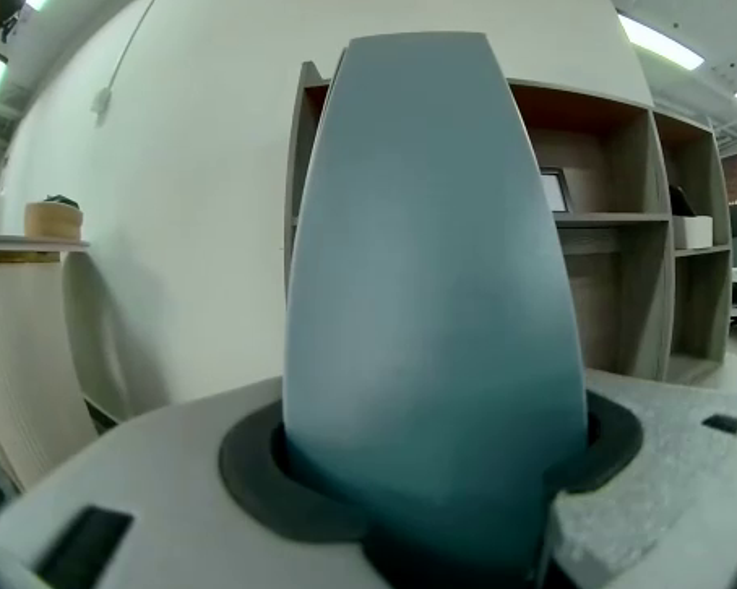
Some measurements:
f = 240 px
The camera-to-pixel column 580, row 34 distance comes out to 244mm.
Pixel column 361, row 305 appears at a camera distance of 77mm.
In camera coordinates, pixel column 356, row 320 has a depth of 76mm.
